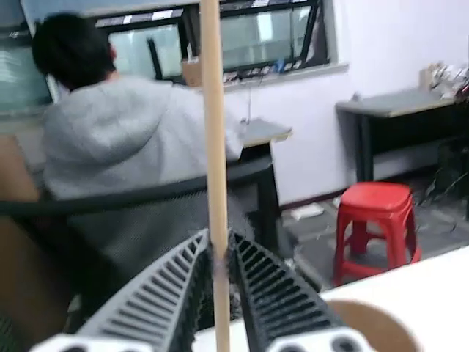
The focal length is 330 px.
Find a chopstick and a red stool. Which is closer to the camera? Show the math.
Chopstick: pixel (212, 111), depth ~ 10.9 cm
Red stool: pixel (378, 221), depth ~ 133.5 cm
Depths: 10.9 < 133.5
Answer: chopstick
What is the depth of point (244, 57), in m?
2.256
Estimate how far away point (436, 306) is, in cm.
42.0
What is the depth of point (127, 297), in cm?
9.1
